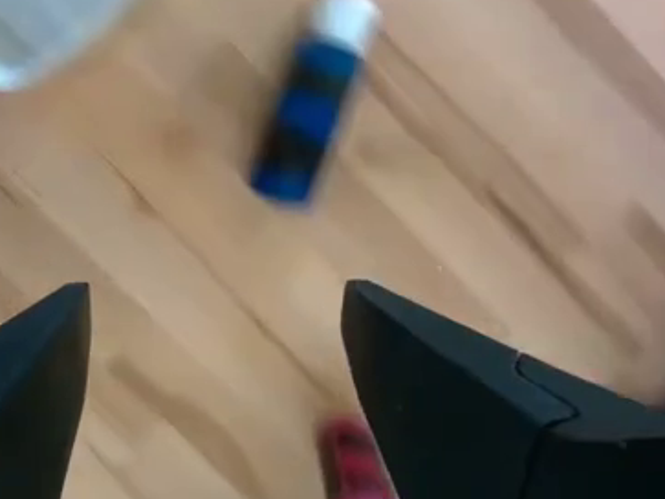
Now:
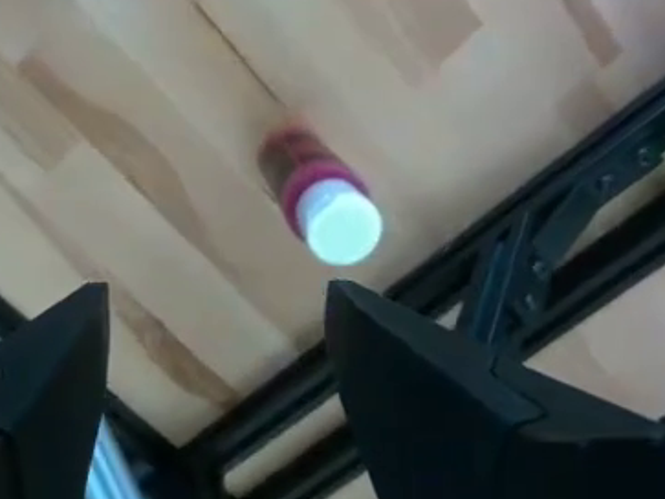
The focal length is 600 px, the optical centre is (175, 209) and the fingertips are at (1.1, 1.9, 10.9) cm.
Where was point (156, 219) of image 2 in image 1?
[222, 483]
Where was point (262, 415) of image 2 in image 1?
out of view
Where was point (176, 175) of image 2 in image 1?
[241, 449]
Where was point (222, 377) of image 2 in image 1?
out of view
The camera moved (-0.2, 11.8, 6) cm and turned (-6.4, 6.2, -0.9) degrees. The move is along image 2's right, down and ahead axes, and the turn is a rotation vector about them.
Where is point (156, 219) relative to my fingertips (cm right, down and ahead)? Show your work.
Match in image 1: (222, 483)
Lens distortion: small
Without the rotation = (222, 483) rotated by (6.4, -6.2, 0.9) degrees = (153, 405)
Disparity in y = 405 - 219 = 186 px
Pixels from centre = 405 - 209 = 196 px
Depth = (focal length * move down - pixels from centre * move ahead) / disparity = (600 * 11.8 - 196 * 6) / 186 = (7080 - 1176) / 186 = 5904 / 186 = 31.7 cm
Right of the camera = (x - centre x) * depth / focal length = (156 - 175) * 31.7 / 600 = -1.0 cm
Down from the camera = (y - centre y) * depth / focal length = (219 - 209) * 31.7 / 600 = 0.5 cm
From the fingertips = (right, down, depth) - fingertips = (-1.0, 0.5, 31.7) - (1.1, 1.9, 10.9) = (-2.1, -1.4, 20.8) cm
If I closed now, would that point be between the fingertips? no
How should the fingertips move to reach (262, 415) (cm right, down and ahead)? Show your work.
Match in image 1: out of view, so can't triangulate
Depth by eye ≈ 33.8 cm
Right of the camera = (x - centre x) * depth / focal length = (262 - 175) * 33.8 / 600 = 4.9 cm
Down from the camera = (y - centre y) * depth / focal length = (415 - 209) * 33.8 / 600 = 11.6 cm
From the fingertips = (right, down, depth) - fingertips = (4.9, 11.6, 33.8) - (1.1, 1.9, 10.9) = (3.8, 9.7, 22.9) cm
If I closed now, would that point be between the fingertips? no
